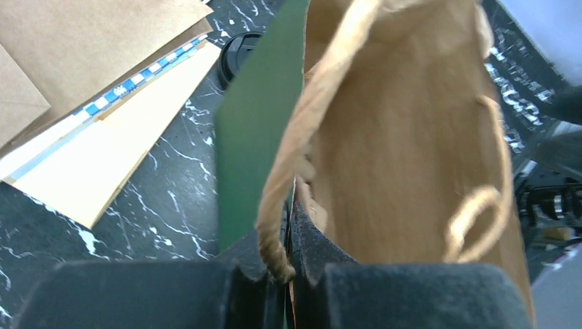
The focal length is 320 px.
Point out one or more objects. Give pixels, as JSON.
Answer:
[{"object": "twine handle", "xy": [269, 221]}]

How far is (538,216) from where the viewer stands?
0.473 m

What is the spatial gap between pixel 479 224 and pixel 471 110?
6.7 centimetres

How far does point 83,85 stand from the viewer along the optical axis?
335 mm

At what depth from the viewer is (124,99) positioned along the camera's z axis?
0.372 metres

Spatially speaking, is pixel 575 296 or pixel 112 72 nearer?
pixel 112 72

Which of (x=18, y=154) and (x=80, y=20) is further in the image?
(x=80, y=20)

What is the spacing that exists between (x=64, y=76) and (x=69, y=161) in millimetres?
93

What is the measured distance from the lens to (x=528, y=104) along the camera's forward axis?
0.539 m

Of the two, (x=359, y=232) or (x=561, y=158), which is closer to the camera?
(x=561, y=158)

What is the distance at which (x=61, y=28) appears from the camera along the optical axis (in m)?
0.341

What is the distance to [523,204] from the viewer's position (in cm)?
49.3

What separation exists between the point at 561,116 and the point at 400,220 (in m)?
0.117

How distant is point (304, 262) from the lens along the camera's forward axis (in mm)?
74

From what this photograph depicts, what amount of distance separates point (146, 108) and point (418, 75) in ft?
1.009

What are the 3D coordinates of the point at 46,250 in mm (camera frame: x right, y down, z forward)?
(-265, 93, 340)

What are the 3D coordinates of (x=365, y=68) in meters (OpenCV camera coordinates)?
(0.059, -0.075, 0.247)

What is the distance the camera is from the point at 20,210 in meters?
0.339
